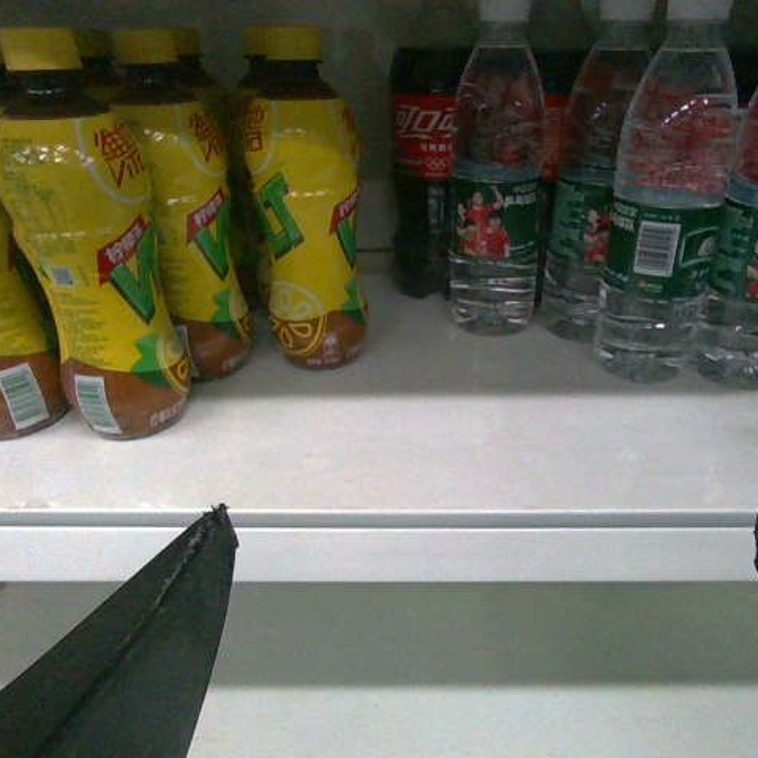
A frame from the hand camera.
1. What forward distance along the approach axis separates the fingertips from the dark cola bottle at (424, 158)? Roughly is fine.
16 in
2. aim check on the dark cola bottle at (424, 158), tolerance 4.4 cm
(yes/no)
yes
